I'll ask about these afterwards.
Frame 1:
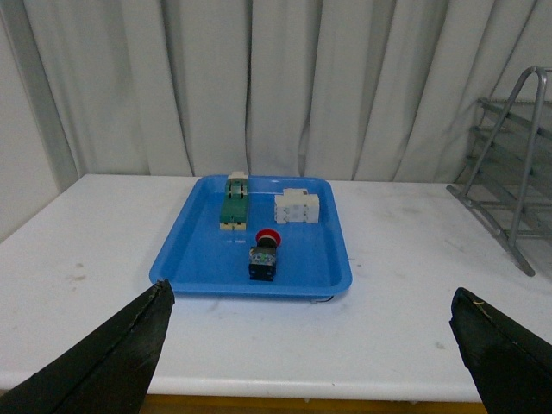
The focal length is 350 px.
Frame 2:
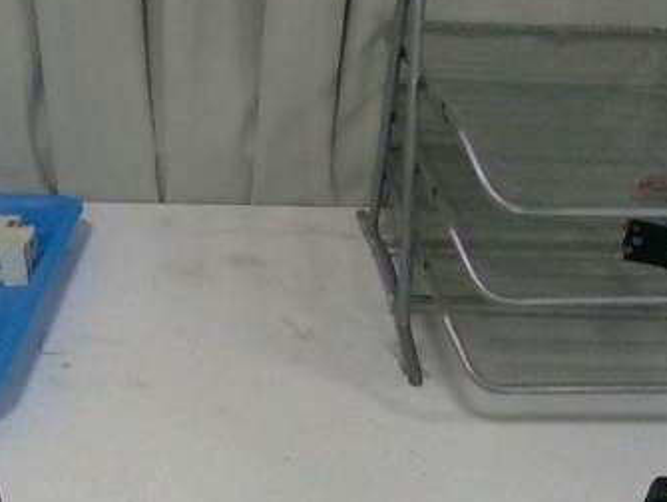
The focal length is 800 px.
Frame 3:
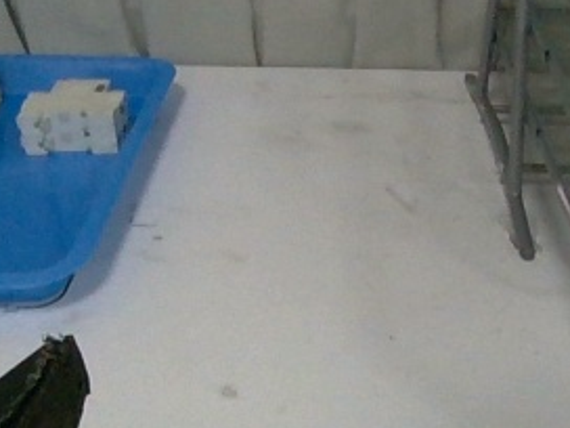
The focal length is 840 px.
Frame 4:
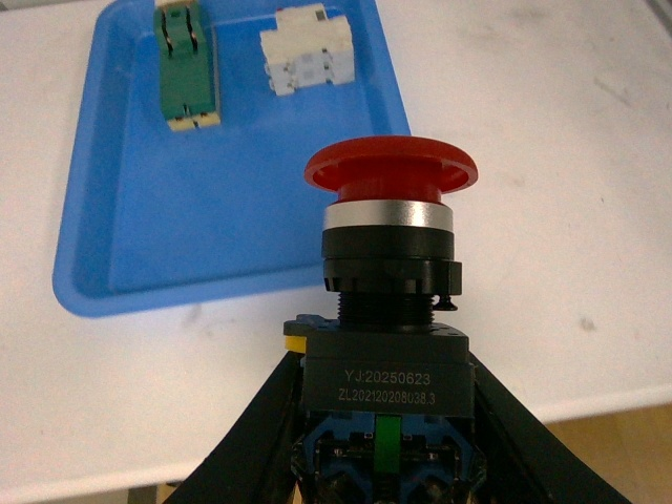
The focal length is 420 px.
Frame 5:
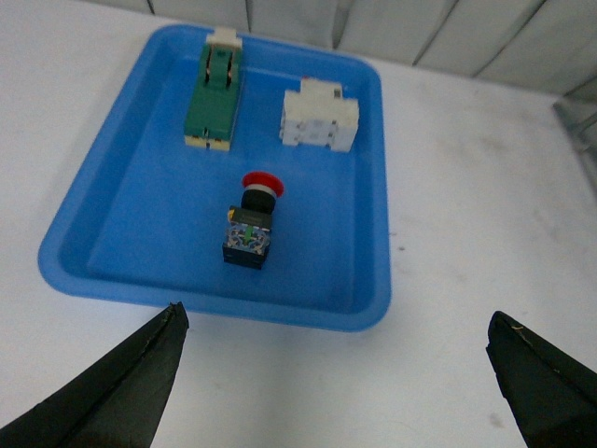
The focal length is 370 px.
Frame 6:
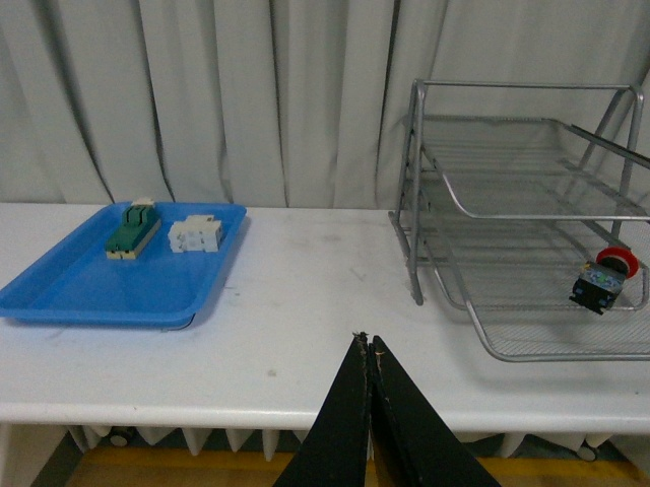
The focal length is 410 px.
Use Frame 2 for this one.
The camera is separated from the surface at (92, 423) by four hundred eighty-three millimetres.
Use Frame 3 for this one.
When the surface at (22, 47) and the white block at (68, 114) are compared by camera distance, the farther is the surface at (22, 47).
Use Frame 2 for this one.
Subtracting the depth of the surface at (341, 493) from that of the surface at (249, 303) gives one hundred seventy-eight millimetres.
